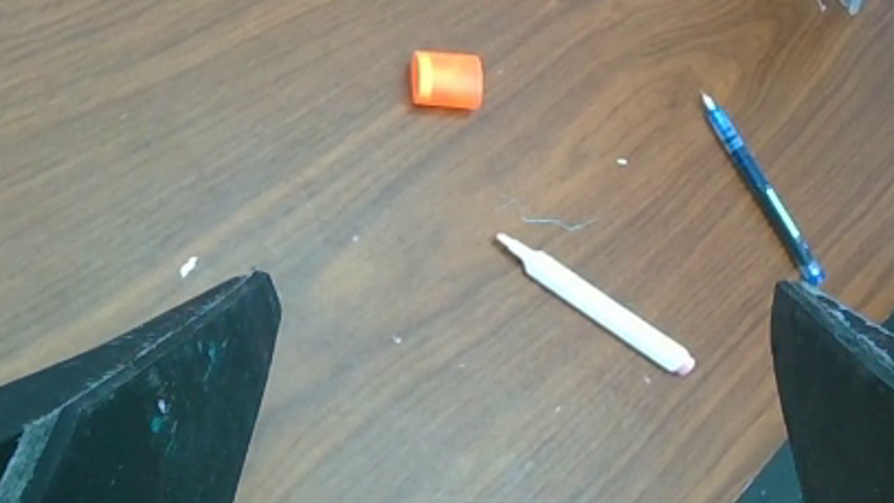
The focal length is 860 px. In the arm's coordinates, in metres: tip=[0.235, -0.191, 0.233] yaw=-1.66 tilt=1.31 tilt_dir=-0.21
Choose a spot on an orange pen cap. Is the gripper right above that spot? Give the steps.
Orange pen cap: pixel (449, 82)
Spot straight below the gripper: (307, 444)
Error right in the image ≈ 0.043 m
Error up in the image ≈ 0.162 m
Image right, in the arm's axes = (cos(yaw), sin(yaw)) = (cos(-1.66), sin(-1.66)) = (-0.089, -0.996)
Image up, in the arm's axes = (-sin(yaw), cos(yaw)) = (0.996, -0.089)
Move = error right × image right + error up × image up = 0.043 × (-0.089, -0.996) + 0.162 × (0.996, -0.089) = (0.158, -0.057) m
Goal = tip + move = (0.235, -0.191) + (0.158, -0.057) = (0.393, -0.248) m
Distance to move = √(0.158² + (-0.057)²) = 0.168 m
Lined up (within 0.02 m)? 0.168 ≥ 0.02, so no
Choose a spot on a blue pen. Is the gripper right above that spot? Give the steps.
Blue pen: pixel (721, 126)
Spot straight below the gripper: (307, 444)
Error right in the image ≈ 0.203 m
Error up in the image ≈ 0.180 m
Image right, in the arm's axes = (cos(yaw), sin(yaw)) = (cos(-1.66), sin(-1.66)) = (-0.089, -0.996)
Image up, in the arm's axes = (-sin(yaw), cos(yaw)) = (0.996, -0.089)
Move = error right × image right + error up × image up = 0.203 × (-0.089, -0.996) + 0.180 × (0.996, -0.089) = (0.161, -0.218) m
Goal = tip + move = (0.235, -0.191) + (0.161, -0.218) = (0.396, -0.409) m
Distance to move = √(0.161² + (-0.218)²) = 0.271 m
Lined up (within 0.02 m)? 0.271 ≥ 0.02, so no
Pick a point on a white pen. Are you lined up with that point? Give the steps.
White pen: pixel (633, 330)
Spot straight below the gripper: (307, 444)
Error right in the image ≈ 0.143 m
Error up in the image ≈ 0.059 m
Image right, in the arm's axes = (cos(yaw), sin(yaw)) = (cos(-1.66), sin(-1.66)) = (-0.089, -0.996)
Image up, in the arm's axes = (-sin(yaw), cos(yaw)) = (0.996, -0.089)
Move = error right × image right + error up × image up = 0.143 × (-0.089, -0.996) + 0.059 × (0.996, -0.089) = (0.046, -0.148) m
Goal = tip + move = (0.235, -0.191) + (0.046, -0.148) = (0.281, -0.339) m
Distance to move = √(0.046² + (-0.148)²) = 0.155 m
Lined up (within 0.02 m)? 0.155 ≥ 0.02, so no
